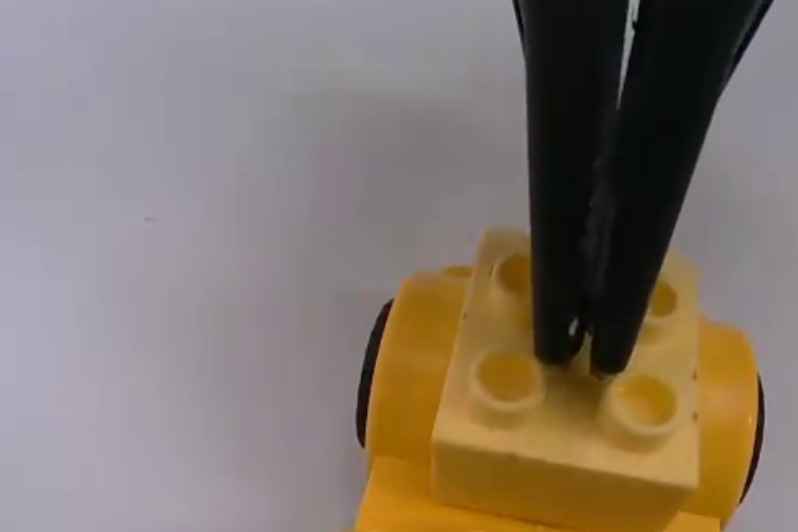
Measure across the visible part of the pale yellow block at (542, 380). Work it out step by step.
Real size ~ 3.2 cm
Edge pixels: (450, 364), (697, 409)
Size in pixels = sqrt((697 - 450)**2 + (409 - 364)**2) = 251 px
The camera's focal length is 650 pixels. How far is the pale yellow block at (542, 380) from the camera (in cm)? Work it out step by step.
Depth = focal length * real size / size in pixels = 650 * 3.2 / 251 = 8.3 cm
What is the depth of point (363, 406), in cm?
10.2
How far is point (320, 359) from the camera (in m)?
0.129
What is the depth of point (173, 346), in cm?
12.9
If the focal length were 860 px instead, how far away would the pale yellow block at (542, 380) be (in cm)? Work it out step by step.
Depth = focal length * real size / size in pixels = 860 * 3.2 / 251 = 11.0 cm
